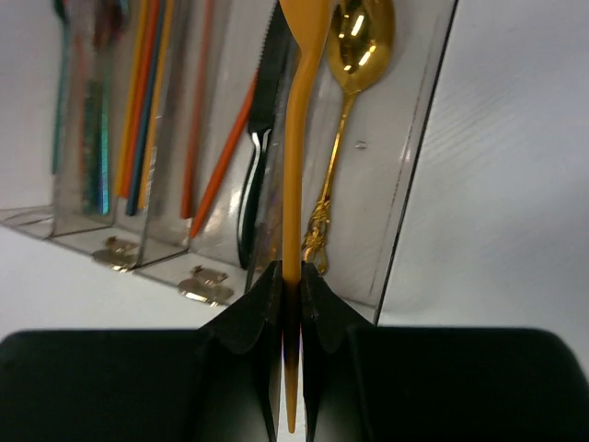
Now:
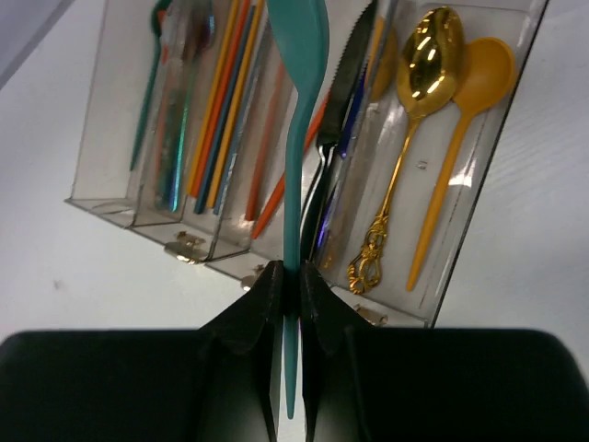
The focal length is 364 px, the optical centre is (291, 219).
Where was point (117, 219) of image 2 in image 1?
[34, 230]
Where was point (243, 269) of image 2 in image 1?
[178, 273]
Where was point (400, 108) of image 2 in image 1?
[334, 83]
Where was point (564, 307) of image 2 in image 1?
[511, 280]
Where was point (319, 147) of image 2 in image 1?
[252, 134]
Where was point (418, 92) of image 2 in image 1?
[349, 65]
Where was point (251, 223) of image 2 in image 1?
[189, 220]
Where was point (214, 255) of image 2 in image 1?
[145, 260]
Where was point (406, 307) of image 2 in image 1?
[356, 295]
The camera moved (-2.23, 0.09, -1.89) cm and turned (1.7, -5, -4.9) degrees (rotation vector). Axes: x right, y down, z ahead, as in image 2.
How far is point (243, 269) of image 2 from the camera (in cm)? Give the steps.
Same point in image 1: (178, 273)
Lens distortion: small
Corrected for the turn = (178, 273) rotated by (-1.7, 5, 4.9) degrees = (207, 274)
Disparity in x = 207 - 243 = -36 px
Pixels from centre = 207 - 291 = -84 px
Depth = (focal length * move right - pixels from centre * move ahead) / disparity = (364 * (-2.23) - (-84) * (-1.89)) / (-36) = (-811.72 - 158.76) / (-36) = -970.48 / (-36) = 27.0 cm
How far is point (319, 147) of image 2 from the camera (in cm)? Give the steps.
Same point in image 1: (252, 134)
Lens distortion: small
Corrected for the turn = (252, 134) rotated by (-1.7, 5, 4.9) degrees = (291, 144)
Disparity in x = 291 - 319 = -28 px
Pixels from centre = 291 - 291 = 0 px
Depth = (focal length * move right - pixels from centre * move ahead) / disparity = (364 * (-2.23) - 0 * (-1.89)) / (-28) = (-811.72 - 0) / (-28) = -811.72 / (-28) = 29.0 cm
